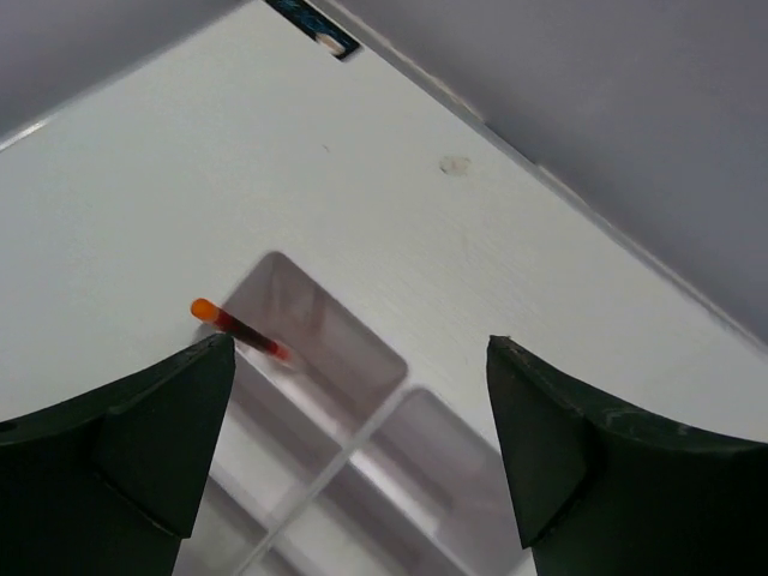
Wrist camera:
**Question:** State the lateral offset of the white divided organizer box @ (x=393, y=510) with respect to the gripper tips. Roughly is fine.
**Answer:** Right 18 mm.

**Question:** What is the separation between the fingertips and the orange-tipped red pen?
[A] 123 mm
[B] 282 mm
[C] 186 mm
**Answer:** A

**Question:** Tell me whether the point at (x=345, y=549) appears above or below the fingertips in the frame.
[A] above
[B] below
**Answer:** B

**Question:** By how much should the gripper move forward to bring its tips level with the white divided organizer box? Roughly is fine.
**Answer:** 6 mm.

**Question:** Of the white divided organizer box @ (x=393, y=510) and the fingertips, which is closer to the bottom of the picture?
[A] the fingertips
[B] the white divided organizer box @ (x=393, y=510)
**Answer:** B

